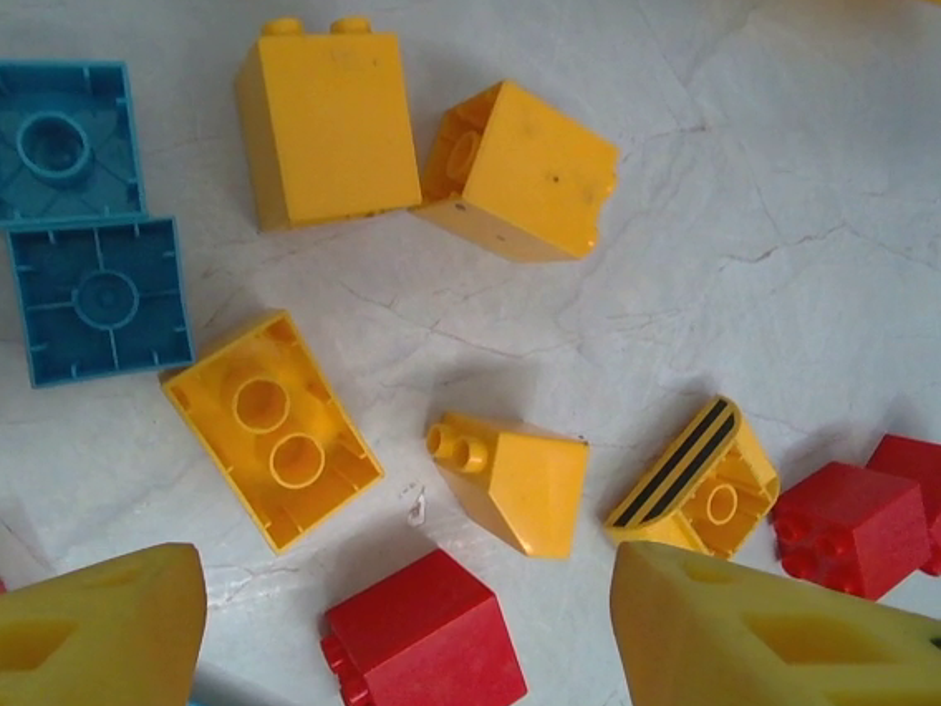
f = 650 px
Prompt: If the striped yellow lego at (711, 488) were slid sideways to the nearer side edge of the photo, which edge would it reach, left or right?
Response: right

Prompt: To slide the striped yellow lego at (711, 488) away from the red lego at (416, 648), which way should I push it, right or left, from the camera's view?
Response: right

